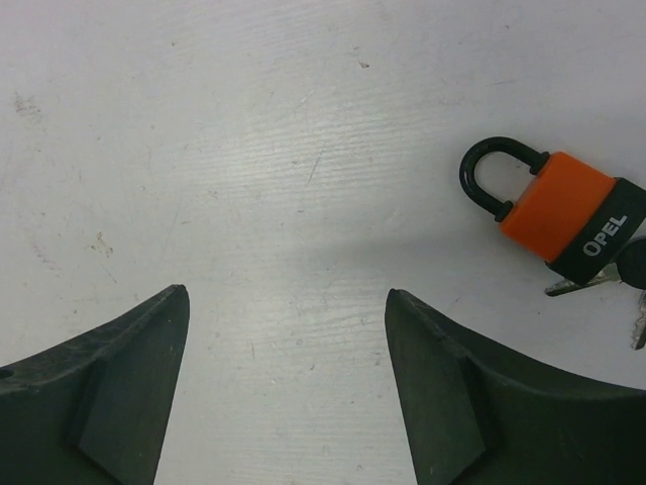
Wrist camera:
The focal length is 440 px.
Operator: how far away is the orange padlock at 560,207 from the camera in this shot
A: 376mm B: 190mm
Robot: B: 190mm
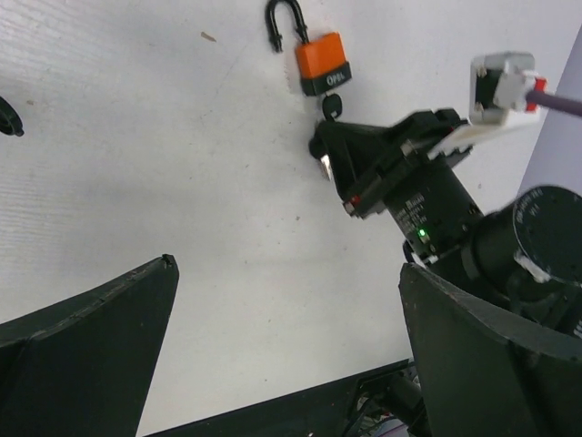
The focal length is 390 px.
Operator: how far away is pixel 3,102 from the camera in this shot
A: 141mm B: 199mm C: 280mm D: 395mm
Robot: B: 199mm
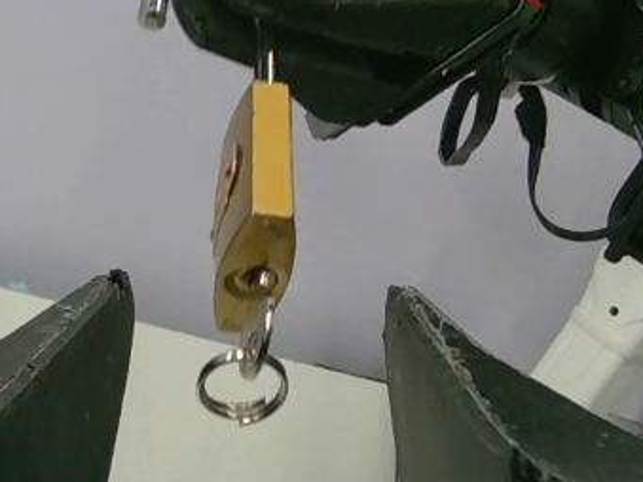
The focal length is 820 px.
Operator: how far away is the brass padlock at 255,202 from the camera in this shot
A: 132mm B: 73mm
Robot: A: 132mm
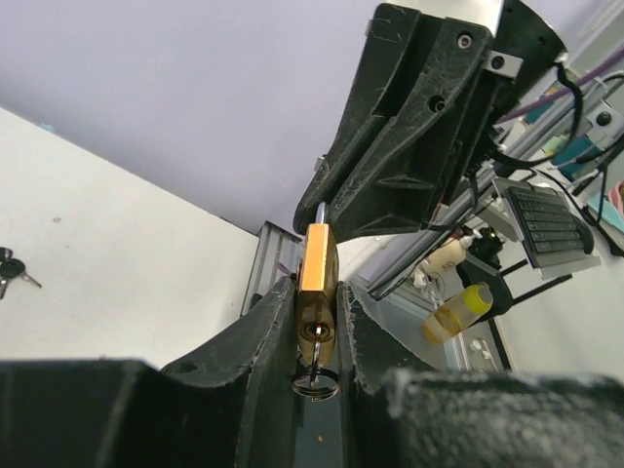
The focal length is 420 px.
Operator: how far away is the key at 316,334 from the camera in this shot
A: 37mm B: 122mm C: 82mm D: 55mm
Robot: B: 122mm
